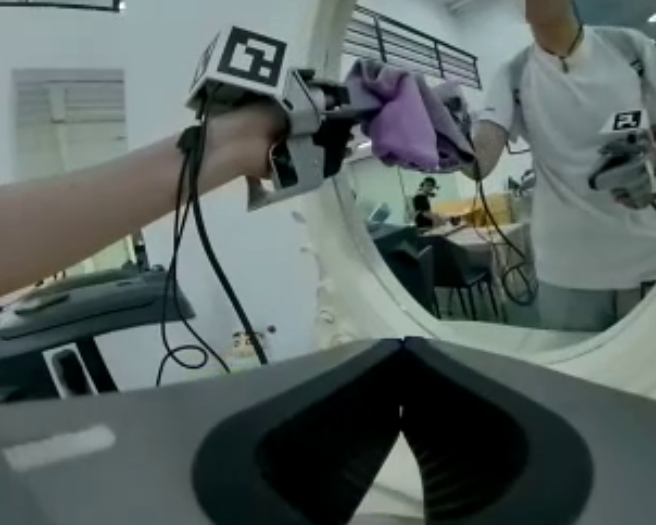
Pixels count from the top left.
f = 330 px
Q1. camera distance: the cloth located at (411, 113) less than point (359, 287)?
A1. yes

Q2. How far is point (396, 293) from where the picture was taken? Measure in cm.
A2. Point (396, 293) lies at roughly 46.6 centimetres from the camera.

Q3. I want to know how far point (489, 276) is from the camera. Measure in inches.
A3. In camera coordinates, point (489, 276) has a depth of 94.9 inches.

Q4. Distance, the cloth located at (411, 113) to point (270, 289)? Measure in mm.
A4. A straight line from the cloth located at (411, 113) to point (270, 289) would be 439 millimetres long.

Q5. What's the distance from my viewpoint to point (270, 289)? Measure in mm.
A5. The camera is separated from point (270, 289) by 652 millimetres.

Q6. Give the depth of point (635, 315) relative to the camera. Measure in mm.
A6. Along the camera's viewing axis, point (635, 315) is 230 millimetres out.

